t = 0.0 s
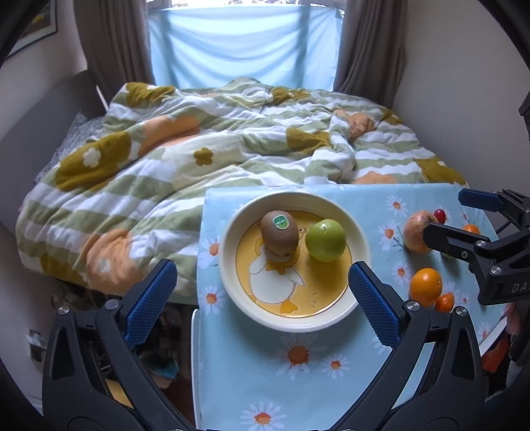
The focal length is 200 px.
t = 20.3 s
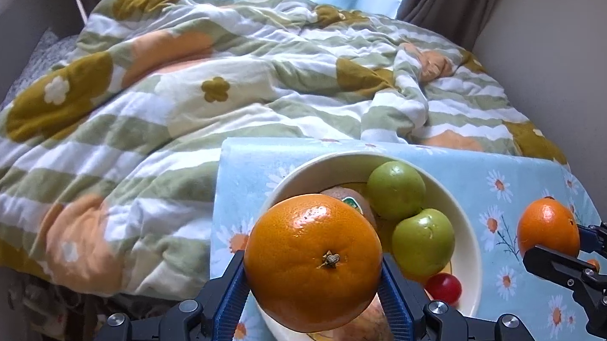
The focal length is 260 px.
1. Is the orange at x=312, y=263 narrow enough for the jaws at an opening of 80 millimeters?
yes
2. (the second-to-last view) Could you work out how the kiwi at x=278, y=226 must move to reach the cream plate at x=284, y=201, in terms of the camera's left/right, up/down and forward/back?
right: 12 millimeters / up: 32 millimeters / forward: 50 millimeters
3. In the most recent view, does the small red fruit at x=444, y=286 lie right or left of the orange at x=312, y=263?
right
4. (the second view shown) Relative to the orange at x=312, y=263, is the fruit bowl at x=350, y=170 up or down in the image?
up
